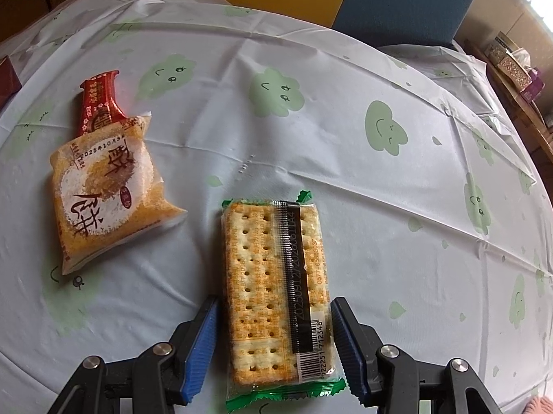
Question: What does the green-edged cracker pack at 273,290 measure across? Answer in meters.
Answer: approximately 0.048 meters

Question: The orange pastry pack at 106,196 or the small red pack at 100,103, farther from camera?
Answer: the small red pack

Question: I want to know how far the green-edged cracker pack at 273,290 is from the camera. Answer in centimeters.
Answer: approximately 10.9 centimeters

